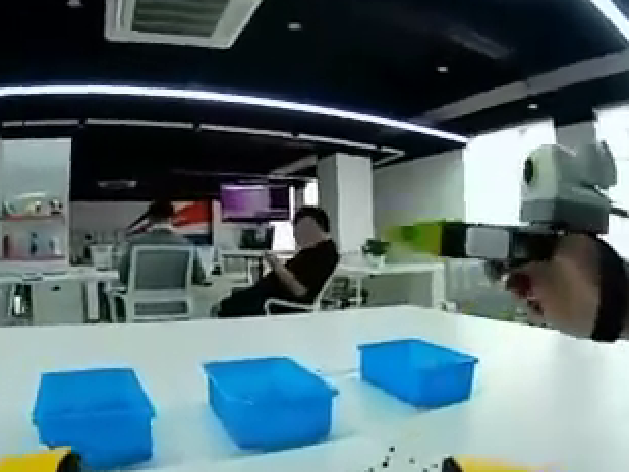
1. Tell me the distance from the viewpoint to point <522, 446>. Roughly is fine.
Close to 0.38 m.
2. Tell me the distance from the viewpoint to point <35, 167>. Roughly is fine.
Close to 3.50 m.
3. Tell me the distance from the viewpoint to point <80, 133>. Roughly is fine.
Close to 4.27 m.
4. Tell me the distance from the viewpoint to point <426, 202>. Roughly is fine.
Close to 4.93 m.
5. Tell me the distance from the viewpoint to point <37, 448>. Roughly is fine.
Close to 0.33 m.
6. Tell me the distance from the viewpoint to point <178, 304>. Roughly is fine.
Close to 2.76 m.
